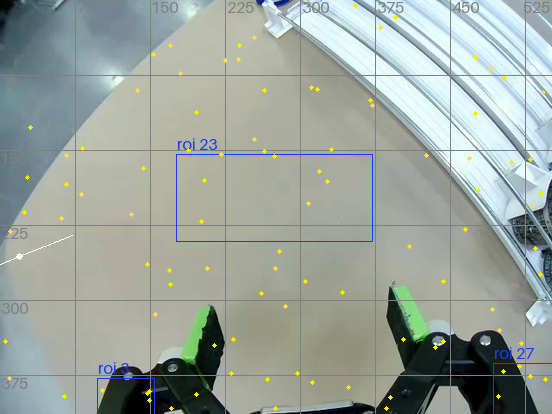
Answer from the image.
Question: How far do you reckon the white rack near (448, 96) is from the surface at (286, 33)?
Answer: roughly 16.2 centimetres

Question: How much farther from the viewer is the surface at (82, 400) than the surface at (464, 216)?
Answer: roughly 6.0 centimetres

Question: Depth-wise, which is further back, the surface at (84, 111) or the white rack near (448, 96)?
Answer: the surface at (84, 111)

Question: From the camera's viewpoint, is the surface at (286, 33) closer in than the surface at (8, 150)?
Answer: yes

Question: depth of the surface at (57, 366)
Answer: roughly 29.3 centimetres

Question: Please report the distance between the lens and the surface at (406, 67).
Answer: roughly 23.7 centimetres

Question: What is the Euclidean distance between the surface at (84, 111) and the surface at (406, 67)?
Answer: roughly 175.1 centimetres

